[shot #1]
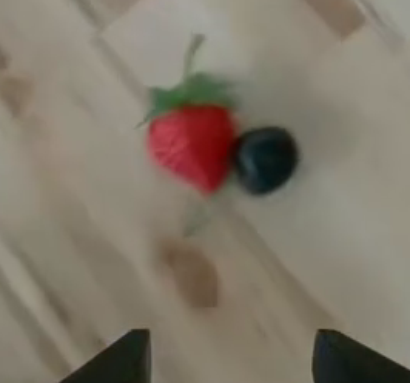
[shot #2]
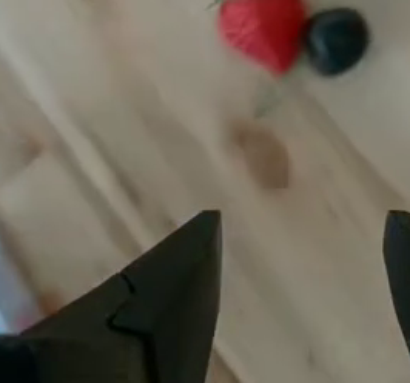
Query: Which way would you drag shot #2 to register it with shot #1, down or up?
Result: down
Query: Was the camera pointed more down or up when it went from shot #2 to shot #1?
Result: up
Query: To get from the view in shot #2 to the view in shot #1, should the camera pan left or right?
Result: right
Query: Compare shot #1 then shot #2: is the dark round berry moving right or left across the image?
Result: right
